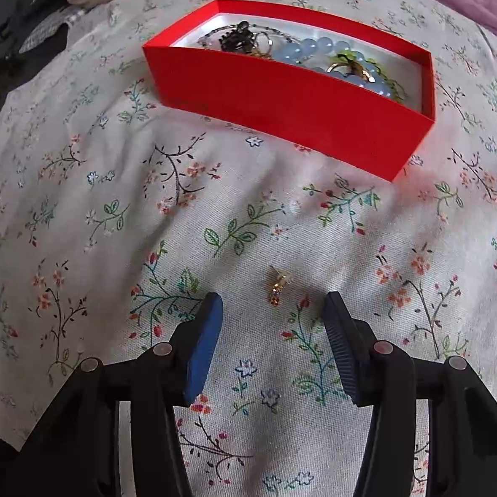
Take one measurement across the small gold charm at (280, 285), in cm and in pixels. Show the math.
True span ≈ 1.6 cm
Edge pixels: (279, 304), (282, 270)
Apparent span = √((282 − 279)² + (304 − 270)²) = 34 px
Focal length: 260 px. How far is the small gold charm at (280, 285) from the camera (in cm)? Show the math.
Distance from the camera = focal length × true span / apparent span = 260 × 1.6 / 34 = 12.2 cm
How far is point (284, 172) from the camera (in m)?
0.146
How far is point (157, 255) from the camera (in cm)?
12.6
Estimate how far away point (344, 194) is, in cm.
14.1
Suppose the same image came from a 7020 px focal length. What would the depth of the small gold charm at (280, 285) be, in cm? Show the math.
Distance from the camera = focal length × true span / apparent span = 7020 × 1.6 / 34 = 330.4 cm
